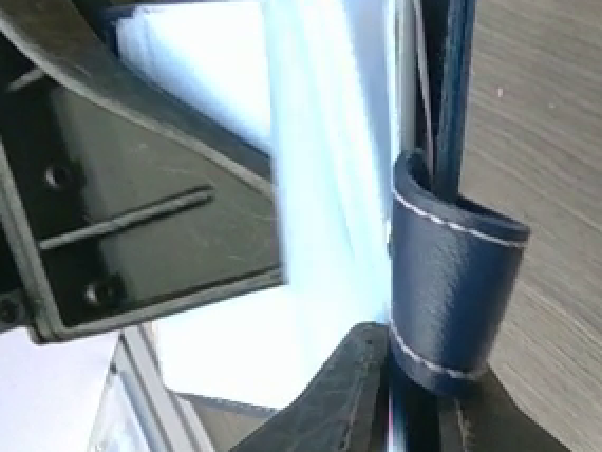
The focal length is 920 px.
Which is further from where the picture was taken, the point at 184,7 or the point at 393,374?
the point at 184,7

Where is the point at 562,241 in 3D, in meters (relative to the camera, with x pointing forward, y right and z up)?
(0.344, 0.102, -0.006)

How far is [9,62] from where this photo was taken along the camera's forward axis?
223mm

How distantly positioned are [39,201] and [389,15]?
0.116 metres

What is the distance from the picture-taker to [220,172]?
20.0 cm

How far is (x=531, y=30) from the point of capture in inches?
15.03

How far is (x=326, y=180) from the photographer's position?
0.508 feet

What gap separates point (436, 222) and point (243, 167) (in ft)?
0.307

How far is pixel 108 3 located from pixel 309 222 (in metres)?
0.104

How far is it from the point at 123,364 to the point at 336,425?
71.4 cm

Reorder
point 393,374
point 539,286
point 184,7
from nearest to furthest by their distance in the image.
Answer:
point 393,374 → point 184,7 → point 539,286

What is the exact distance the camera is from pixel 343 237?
0.512 feet

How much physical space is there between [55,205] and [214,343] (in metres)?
0.049

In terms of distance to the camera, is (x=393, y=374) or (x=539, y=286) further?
(x=539, y=286)

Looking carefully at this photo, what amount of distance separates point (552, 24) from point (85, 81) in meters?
0.226

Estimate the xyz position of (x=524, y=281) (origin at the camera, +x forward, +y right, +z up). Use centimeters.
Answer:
(36.1, 9.1, -2.3)

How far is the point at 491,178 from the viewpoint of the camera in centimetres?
39.0

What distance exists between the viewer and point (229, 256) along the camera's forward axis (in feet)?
0.668

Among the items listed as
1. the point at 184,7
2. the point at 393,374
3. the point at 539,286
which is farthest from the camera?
the point at 539,286

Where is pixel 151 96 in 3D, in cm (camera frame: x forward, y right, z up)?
(21.1, -3.2, 2.9)

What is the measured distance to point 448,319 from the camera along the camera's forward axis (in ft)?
0.355

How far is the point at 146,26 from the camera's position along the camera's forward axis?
217 millimetres
